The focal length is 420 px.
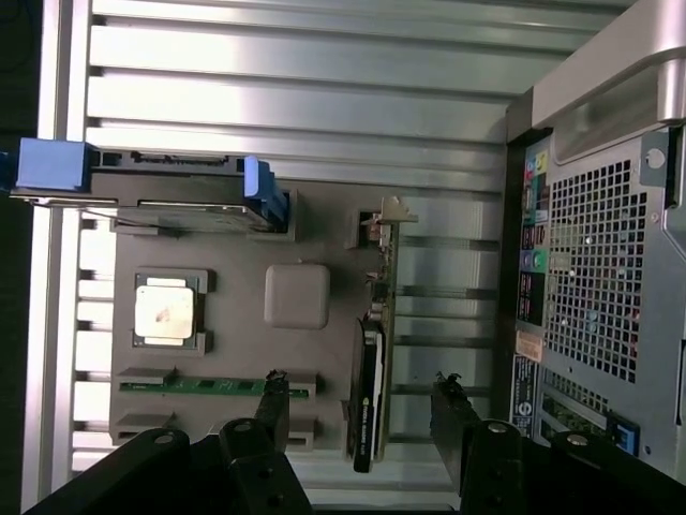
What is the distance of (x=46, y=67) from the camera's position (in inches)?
12.95

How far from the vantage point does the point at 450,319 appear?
34.1cm

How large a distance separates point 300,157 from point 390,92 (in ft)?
0.29

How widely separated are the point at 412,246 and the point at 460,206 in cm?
5.1

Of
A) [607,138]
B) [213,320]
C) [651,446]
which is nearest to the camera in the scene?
[651,446]

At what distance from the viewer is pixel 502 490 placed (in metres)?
0.08

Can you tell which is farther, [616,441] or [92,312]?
[92,312]

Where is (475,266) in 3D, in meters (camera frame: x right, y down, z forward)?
(0.108, 0.003, 0.341)

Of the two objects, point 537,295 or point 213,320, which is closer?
point 537,295

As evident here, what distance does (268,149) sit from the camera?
0.33 metres

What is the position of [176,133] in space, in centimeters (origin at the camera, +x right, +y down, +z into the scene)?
(-13.1, -10.2, 33.1)

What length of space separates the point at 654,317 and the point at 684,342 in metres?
0.02

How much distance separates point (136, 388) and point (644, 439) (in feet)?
1.01

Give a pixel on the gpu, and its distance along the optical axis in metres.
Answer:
(369, 398), 0.256 metres

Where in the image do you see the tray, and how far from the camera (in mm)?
(232,354), 327 mm

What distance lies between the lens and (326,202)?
0.33 m

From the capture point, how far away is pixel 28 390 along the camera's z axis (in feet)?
1.08

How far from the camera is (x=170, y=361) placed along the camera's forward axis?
1.060ft

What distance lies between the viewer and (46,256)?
1.072 ft
